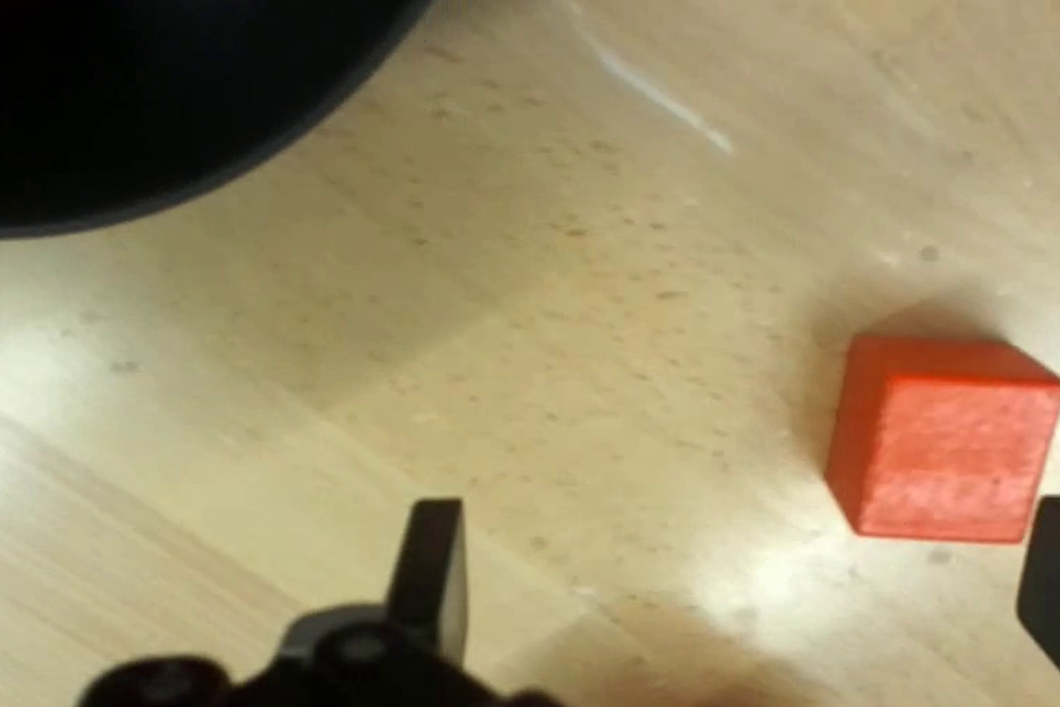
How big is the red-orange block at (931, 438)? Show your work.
Real span ≈ 4.3 cm
Opposite edges: (834, 431), (1049, 447)
Span in the image = sqrt((1049 - 834)^2 + (447 - 431)^2) = 216 px
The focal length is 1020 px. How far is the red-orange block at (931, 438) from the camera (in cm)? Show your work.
Distance = focal length * real span / span in the image = 1020 * 4.3 / 216 = 20.3 cm
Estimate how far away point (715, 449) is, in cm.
23.4
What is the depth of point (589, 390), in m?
0.23
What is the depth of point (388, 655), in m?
0.11
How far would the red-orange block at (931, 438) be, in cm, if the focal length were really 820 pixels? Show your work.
Distance = focal length * real span / span in the image = 820 * 4.3 / 216 = 16.3 cm
